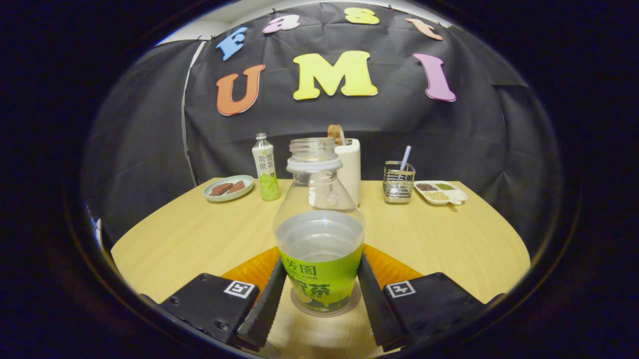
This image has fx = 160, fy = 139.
- how far away is the wooden table near (199, 234) from the camera in this shot
(A) 29 cm
(B) 44 cm
- A
- Is the camera more than 24 cm away from the plate near (228, 188)?
(A) Yes
(B) No
- A
- The small capped green-label bottle near (266, 168) vs the white holder near (349, 167): is the first one farther from the camera?
(A) Yes
(B) No
- A
- what depth is the spot at (197, 138) at
(A) 33 cm
(B) 15 cm
(C) 7 cm
(D) 70 cm
- D
- Is it the case that the spot at (385, 160) lies farther from the camera than the spot at (347, 147)?
(A) No
(B) Yes
- B
- Is the spot at (425, 264) nearer the camera than the spot at (358, 97) is?
(A) No
(B) Yes
- B
